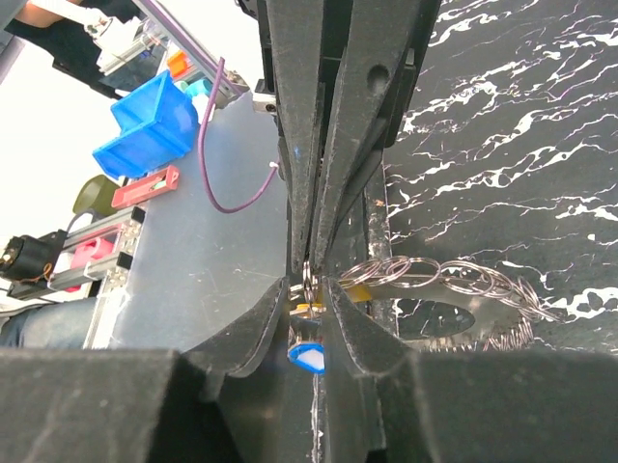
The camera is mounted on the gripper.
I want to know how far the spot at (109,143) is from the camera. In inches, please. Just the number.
31.3
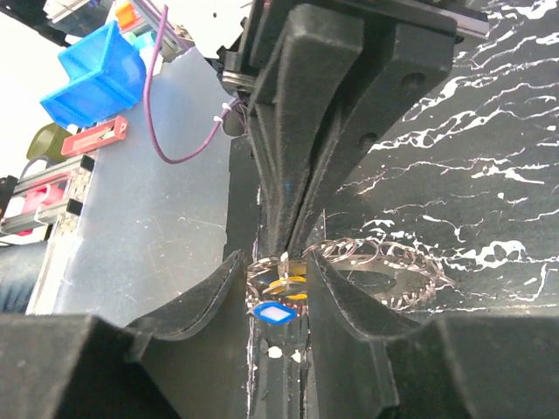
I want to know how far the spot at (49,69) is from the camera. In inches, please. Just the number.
87.0
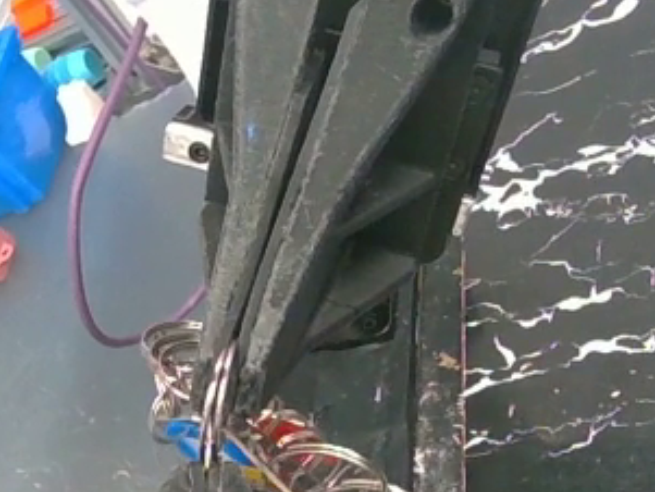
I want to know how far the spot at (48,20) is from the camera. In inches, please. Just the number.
39.8
